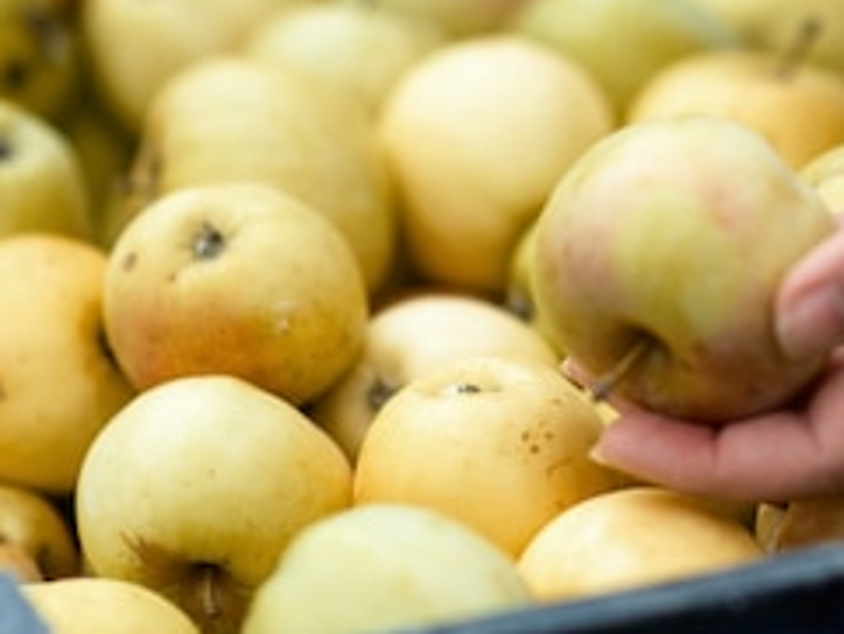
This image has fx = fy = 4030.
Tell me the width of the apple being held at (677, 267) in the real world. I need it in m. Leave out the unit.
0.068
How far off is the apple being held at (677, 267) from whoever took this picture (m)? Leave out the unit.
0.908
